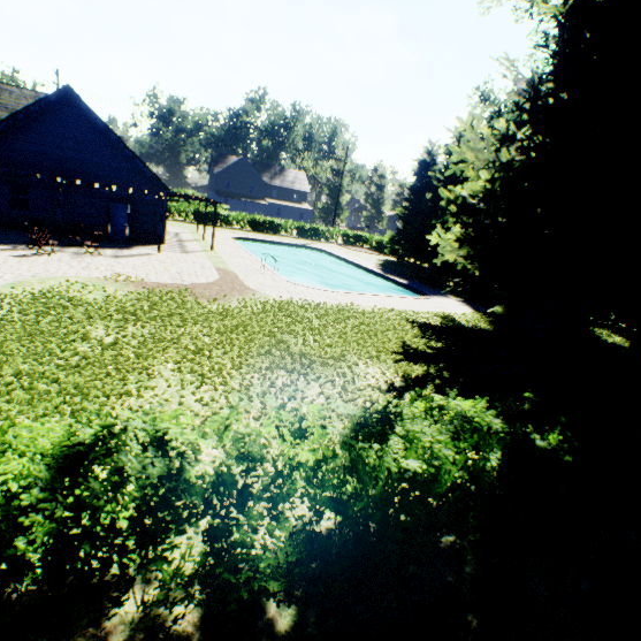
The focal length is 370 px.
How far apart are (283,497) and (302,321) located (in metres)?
10.1

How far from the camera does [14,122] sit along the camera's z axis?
60.0ft

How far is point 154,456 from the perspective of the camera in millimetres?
3362

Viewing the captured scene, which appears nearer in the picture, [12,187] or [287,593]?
[287,593]

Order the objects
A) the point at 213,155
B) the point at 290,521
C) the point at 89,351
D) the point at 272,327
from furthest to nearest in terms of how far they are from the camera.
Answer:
the point at 213,155, the point at 272,327, the point at 89,351, the point at 290,521

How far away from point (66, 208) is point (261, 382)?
19.9 meters

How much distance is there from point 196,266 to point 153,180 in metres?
7.39

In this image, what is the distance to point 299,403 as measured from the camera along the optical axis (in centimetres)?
778

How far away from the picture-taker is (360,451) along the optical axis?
3.80 meters

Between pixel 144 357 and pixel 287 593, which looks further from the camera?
pixel 144 357

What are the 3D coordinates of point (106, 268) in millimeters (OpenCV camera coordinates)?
(-9160, -2225, 15369)

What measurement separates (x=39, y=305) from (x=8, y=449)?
8942mm

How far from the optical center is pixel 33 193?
784 inches

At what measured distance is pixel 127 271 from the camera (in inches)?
616

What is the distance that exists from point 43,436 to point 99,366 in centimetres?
508

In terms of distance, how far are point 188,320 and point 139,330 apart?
1.68 metres

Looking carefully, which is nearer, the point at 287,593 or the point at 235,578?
the point at 235,578

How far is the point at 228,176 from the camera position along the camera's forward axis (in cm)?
7423

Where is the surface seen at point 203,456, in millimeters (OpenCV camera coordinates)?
(-1851, 2135, 5738)

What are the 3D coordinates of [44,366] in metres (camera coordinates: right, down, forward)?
(-5.57, 0.92, 7.20)

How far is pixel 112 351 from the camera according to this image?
325 inches

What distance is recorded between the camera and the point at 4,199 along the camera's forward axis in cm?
1946

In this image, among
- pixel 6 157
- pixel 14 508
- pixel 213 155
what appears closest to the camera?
pixel 14 508
